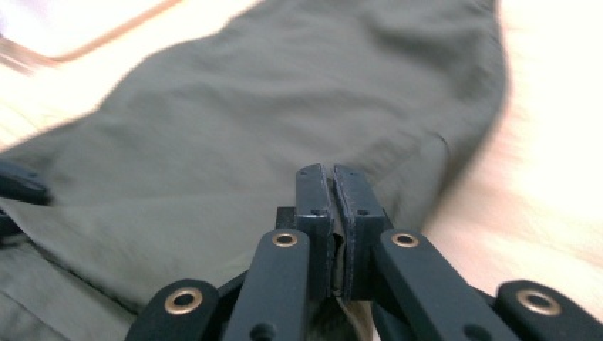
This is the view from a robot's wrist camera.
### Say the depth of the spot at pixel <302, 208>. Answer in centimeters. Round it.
8 cm.

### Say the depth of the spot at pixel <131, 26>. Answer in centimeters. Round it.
40 cm.

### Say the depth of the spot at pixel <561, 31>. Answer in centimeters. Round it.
26 cm.

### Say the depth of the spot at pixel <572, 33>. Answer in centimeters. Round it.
26 cm.

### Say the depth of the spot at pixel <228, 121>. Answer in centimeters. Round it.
22 cm.

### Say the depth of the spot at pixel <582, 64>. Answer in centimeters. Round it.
23 cm.

